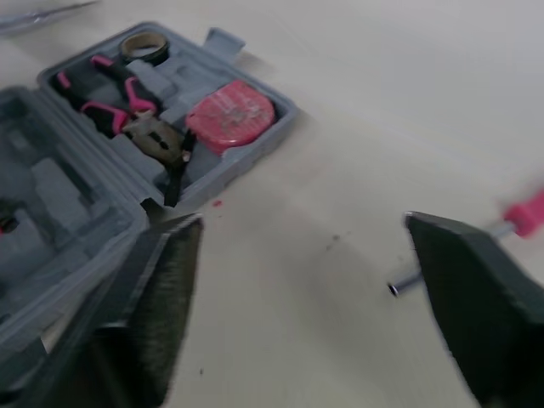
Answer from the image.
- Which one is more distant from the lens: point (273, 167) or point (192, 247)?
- Point (273, 167)
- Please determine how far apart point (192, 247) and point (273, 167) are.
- 0.152 m
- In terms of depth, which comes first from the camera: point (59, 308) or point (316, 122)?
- Point (59, 308)
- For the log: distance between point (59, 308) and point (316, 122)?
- 0.205 m
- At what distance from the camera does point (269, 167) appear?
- 0.234 m
